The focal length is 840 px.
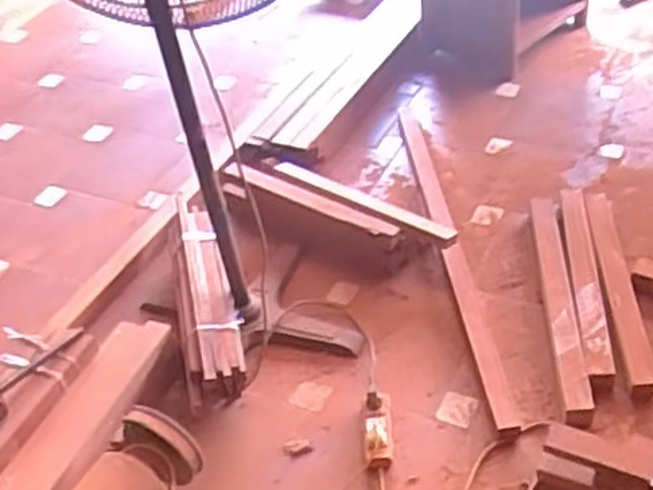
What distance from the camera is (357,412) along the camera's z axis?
1.703 meters

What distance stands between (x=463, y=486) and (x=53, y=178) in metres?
1.628

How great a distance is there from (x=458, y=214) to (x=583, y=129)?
56.6cm

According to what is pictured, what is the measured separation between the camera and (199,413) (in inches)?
68.75

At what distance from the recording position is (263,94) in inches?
112.12

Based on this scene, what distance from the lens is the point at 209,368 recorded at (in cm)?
169.7

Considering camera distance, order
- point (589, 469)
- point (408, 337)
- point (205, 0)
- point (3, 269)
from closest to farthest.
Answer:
point (589, 469) → point (205, 0) → point (408, 337) → point (3, 269)

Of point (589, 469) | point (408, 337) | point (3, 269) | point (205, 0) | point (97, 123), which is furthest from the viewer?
point (97, 123)

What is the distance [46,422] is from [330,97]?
4.327 ft

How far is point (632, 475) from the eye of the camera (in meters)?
1.417

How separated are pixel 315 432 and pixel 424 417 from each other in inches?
8.87

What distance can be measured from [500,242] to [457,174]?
35.0 centimetres

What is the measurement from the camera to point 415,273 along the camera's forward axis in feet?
6.529

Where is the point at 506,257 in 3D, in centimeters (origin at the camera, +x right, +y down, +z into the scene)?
(44.5, 3.1, 205.8)

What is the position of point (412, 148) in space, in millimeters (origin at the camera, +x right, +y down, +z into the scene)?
(255, -285, 2488)

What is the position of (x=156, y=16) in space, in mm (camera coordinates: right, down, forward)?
(-319, -431, 1627)

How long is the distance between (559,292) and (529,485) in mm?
501

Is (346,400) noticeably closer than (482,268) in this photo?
Yes

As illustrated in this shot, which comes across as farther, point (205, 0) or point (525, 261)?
point (525, 261)

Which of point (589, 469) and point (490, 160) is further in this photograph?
point (490, 160)

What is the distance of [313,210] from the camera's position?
2.032 metres

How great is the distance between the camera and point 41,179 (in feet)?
8.639

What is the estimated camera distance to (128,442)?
1.508 meters
